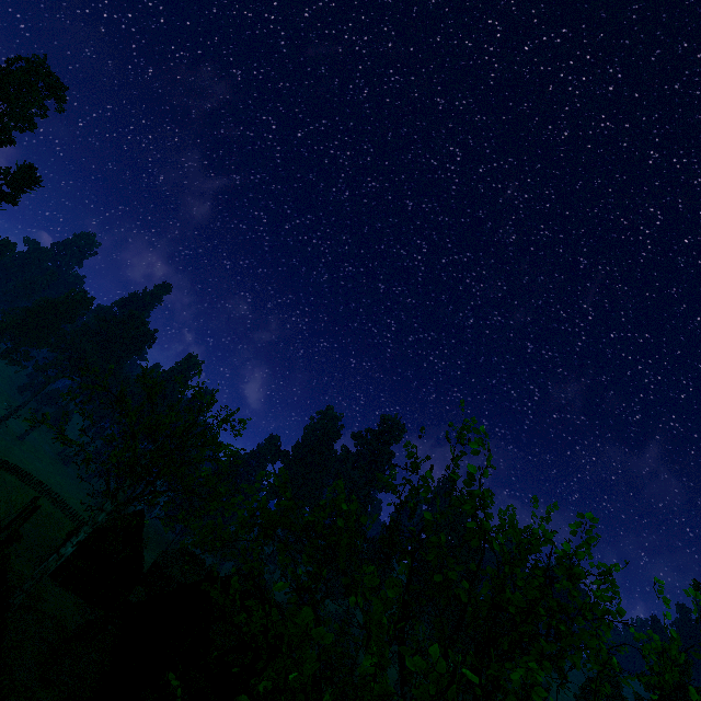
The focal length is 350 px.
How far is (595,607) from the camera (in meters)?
5.49

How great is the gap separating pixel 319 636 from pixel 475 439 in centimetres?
363

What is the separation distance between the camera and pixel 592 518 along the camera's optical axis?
6746 mm

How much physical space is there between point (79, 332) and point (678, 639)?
9857cm

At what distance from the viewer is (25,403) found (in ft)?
237

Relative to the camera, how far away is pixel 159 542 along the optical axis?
77.0 meters

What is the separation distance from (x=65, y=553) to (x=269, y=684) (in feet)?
85.2

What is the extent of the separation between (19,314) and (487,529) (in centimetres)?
10646

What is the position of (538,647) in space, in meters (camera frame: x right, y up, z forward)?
(3.05, -4.84, 5.70)

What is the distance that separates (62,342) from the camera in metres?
76.4

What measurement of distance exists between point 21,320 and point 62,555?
72.2 metres

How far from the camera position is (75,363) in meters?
77.8

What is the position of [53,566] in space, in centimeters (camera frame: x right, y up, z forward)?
(-1727, -1257, 2036)

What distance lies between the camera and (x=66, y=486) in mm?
70812

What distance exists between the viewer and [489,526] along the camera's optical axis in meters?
5.82

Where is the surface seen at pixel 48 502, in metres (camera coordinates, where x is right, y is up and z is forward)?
(-42.59, -21.41, 49.47)

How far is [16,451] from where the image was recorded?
67500mm
